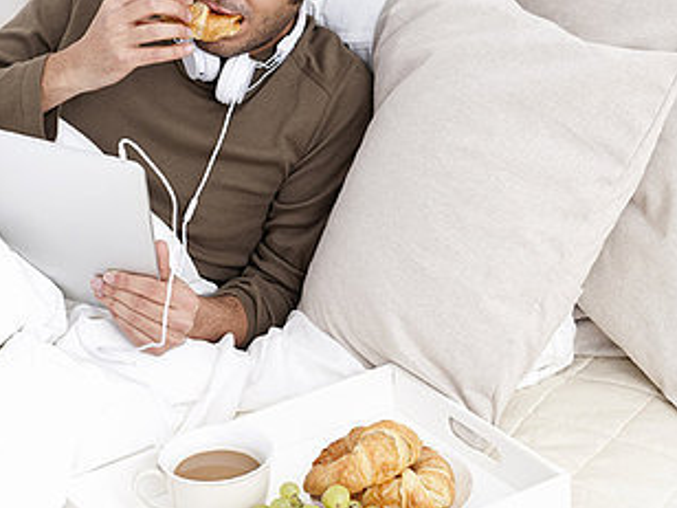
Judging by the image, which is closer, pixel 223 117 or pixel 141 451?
pixel 141 451

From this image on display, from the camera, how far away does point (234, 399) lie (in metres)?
1.56

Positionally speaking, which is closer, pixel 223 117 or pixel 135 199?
pixel 135 199

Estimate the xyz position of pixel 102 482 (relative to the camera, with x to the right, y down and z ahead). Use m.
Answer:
(-0.24, 0.23, 1.38)

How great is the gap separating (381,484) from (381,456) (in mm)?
28

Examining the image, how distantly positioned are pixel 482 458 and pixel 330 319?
0.28 meters

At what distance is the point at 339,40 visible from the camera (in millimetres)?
1869

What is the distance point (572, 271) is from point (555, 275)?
0.02 m

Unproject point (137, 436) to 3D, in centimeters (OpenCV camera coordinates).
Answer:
(-21, 19, 145)

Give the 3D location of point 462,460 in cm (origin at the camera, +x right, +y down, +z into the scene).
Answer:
(14, 23, 147)

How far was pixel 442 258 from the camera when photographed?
1.54m

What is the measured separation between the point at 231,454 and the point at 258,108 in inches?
24.2

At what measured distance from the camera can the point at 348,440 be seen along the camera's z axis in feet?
4.52

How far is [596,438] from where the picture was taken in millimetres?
1532

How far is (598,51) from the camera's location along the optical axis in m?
1.54

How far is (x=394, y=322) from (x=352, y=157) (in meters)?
0.35

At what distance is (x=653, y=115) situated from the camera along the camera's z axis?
58.8 inches

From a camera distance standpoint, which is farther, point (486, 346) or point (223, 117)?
point (223, 117)

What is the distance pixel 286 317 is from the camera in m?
1.79

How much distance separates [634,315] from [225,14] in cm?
65

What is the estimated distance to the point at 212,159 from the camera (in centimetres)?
175
